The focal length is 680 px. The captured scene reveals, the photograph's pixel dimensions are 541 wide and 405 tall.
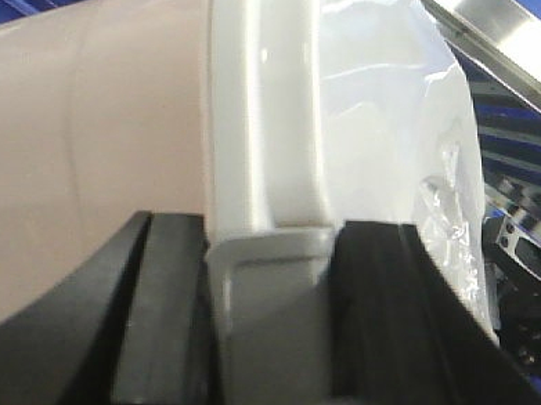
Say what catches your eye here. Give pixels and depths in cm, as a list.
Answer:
- grey handle clip (267, 332): 10.1 cm
- white translucent lid (345, 43): 13.0 cm
- pale pinkish tub (11, 180): 15.4 cm

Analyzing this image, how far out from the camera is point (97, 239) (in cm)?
13.7

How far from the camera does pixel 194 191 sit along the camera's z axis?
0.411ft

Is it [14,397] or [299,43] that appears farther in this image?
[299,43]

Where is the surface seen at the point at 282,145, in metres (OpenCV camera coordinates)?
(0.002, -0.009, 0.103)

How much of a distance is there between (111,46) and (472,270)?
122mm

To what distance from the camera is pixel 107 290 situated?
0.088 metres

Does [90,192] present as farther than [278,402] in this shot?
Yes

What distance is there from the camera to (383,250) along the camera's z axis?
3.92 inches

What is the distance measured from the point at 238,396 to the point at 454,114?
13.2cm

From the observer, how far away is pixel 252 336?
101 mm

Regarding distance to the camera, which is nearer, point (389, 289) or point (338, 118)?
point (389, 289)

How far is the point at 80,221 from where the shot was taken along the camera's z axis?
14.3cm

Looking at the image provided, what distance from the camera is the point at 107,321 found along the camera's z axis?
3.28 inches

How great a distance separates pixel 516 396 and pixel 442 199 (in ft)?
0.382

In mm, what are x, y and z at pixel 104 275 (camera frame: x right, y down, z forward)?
(-22, 9, 91)

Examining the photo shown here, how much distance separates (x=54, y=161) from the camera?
0.148 metres
